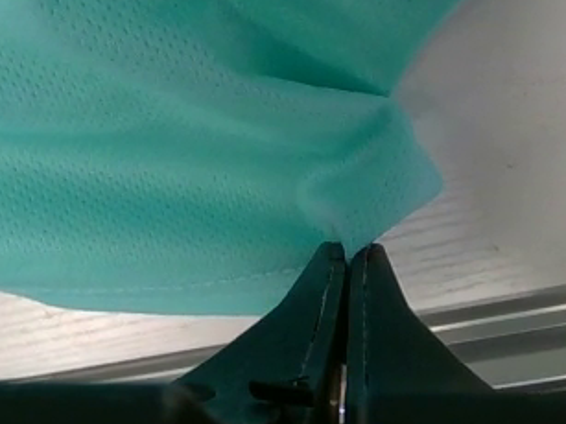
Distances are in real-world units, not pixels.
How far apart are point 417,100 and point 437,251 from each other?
0.049 meters

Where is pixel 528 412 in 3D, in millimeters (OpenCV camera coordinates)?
(11, 9, 32)

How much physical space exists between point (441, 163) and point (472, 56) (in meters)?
0.029

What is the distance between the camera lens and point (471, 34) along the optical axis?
0.127 meters

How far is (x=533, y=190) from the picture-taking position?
156 millimetres

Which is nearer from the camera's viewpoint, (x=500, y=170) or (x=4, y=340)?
(x=500, y=170)

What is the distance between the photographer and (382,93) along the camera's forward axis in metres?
0.138

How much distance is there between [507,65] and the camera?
131 mm

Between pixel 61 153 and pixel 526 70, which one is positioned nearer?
pixel 526 70

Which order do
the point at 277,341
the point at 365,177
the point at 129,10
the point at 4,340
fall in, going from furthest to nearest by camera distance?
1. the point at 4,340
2. the point at 365,177
3. the point at 129,10
4. the point at 277,341

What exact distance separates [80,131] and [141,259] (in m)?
0.033

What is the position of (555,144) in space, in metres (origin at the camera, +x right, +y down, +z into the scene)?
(0.057, -0.014, 0.146)

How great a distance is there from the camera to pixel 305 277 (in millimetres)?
123

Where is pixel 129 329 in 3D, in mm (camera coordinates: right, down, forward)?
(-41, 32, 209)

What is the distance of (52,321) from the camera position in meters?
0.208

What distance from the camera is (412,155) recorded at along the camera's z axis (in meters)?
0.146

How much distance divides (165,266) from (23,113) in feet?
0.147

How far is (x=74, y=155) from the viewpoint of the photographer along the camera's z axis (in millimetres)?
153

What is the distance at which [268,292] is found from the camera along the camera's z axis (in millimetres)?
170

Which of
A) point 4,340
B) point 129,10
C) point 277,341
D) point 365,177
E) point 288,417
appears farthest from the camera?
point 4,340

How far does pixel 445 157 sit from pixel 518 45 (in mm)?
31

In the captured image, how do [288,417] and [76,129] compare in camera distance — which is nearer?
[288,417]

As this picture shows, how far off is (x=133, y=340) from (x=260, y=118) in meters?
0.099
